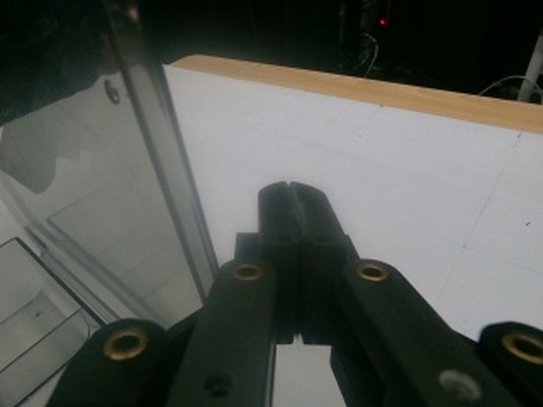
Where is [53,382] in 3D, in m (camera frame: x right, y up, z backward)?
(-0.109, -0.090, -0.180)

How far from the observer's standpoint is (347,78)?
450mm

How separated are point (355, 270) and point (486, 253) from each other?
18.2cm

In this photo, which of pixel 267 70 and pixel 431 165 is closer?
pixel 431 165

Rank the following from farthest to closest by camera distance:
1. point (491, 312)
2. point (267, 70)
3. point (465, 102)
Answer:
1. point (267, 70)
2. point (465, 102)
3. point (491, 312)

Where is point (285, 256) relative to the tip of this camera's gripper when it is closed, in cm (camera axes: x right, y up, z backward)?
(-0.2, -0.5, 3.2)

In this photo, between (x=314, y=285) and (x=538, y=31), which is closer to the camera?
(x=314, y=285)

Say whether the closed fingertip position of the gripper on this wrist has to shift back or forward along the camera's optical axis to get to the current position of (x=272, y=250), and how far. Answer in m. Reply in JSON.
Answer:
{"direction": "back", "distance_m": 0.033}

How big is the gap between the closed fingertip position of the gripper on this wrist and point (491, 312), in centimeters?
13.9

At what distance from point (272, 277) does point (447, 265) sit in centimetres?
17.5

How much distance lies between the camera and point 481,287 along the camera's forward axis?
0.658ft

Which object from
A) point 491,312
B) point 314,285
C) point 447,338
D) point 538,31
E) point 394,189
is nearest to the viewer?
point 447,338

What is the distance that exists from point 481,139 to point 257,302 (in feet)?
1.00

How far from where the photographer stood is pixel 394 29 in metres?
1.53

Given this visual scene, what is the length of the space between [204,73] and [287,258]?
0.47 m

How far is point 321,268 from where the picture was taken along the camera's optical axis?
0.08m

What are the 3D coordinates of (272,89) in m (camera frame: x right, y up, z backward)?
(0.001, 0.133, -0.430)

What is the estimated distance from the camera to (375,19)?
1.58 meters

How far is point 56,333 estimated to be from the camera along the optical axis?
201 mm

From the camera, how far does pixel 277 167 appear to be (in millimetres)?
307

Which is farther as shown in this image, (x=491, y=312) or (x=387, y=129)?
(x=387, y=129)

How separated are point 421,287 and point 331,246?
0.484 feet

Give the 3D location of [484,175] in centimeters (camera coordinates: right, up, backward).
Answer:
(15.4, 2.0, -27.1)

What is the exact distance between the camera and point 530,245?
21.9cm

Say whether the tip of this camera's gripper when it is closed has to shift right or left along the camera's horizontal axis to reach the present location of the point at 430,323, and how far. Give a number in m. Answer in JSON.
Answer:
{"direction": "right", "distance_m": 0.020}

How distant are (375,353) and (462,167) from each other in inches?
10.40

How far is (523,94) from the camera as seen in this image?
4.551ft
